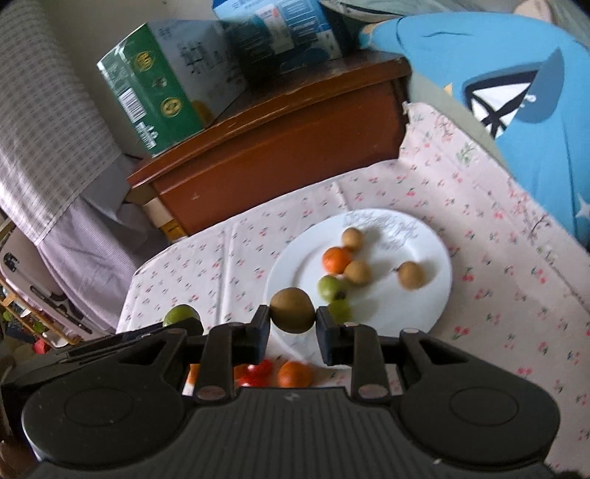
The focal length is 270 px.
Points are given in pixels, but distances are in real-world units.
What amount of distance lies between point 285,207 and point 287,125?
0.130 m

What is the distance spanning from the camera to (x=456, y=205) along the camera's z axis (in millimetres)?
292

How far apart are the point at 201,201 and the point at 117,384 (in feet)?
1.435

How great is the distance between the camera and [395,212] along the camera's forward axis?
315mm

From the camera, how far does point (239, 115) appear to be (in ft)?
1.134

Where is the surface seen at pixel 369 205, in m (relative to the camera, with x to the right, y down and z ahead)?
(0.107, -0.060, 0.365)

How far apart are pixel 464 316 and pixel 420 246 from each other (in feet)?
0.304

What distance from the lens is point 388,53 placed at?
32.9 cm

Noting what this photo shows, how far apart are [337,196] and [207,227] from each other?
24.8cm

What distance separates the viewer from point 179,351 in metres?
0.078

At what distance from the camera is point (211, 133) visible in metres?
0.361

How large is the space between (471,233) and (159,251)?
68.9 cm

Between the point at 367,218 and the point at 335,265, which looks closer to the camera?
the point at 335,265

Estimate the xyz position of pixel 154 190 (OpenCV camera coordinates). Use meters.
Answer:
(-0.245, -0.103, 0.440)

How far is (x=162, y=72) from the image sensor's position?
0.959 feet

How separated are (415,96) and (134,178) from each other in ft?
1.526

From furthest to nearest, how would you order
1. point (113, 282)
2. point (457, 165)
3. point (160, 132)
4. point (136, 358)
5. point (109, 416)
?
point (113, 282)
point (160, 132)
point (457, 165)
point (136, 358)
point (109, 416)

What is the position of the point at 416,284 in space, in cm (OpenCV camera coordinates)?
(11.7, 3.4, 23.8)

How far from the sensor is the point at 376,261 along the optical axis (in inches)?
11.53

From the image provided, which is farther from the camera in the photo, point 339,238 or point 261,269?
point 261,269

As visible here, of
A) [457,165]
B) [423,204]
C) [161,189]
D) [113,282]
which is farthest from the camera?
[113,282]

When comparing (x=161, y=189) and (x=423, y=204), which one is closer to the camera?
(x=423, y=204)

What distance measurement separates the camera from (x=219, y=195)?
1.479 ft
